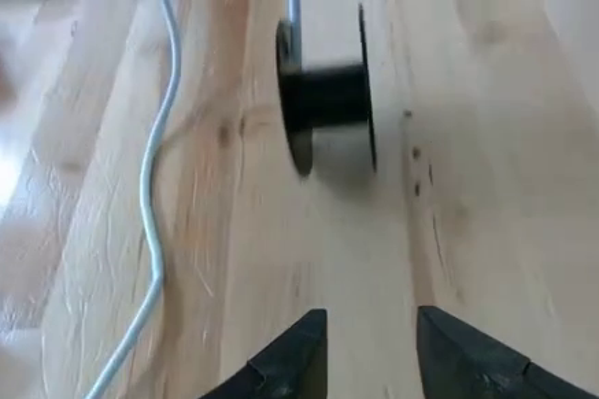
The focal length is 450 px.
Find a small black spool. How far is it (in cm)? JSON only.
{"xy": [325, 93], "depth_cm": 19.1}
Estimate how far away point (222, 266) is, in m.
0.20
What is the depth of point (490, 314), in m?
0.17
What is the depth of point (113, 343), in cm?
19.0
